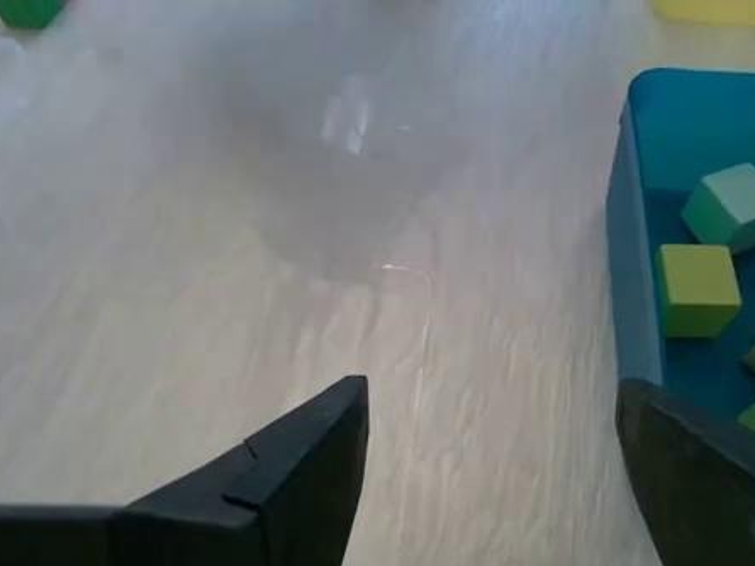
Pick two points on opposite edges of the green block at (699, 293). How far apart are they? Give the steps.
Physical size ≈ 4.1 cm
Edge pixels: (696, 246), (703, 337)
Apparent size = √((703 − 696)² + (337 − 246)²) = 91 px
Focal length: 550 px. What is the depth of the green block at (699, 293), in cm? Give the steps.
Distance from the camera = focal length × physical size / apparent size = 550 × 4.1 / 91 = 24.8 cm
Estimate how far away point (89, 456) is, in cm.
23.1
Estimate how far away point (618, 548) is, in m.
0.21
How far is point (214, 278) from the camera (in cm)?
27.5
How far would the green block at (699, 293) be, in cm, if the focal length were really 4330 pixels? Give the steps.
Distance from the camera = focal length × physical size / apparent size = 4330 × 4.1 / 91 = 195.1 cm
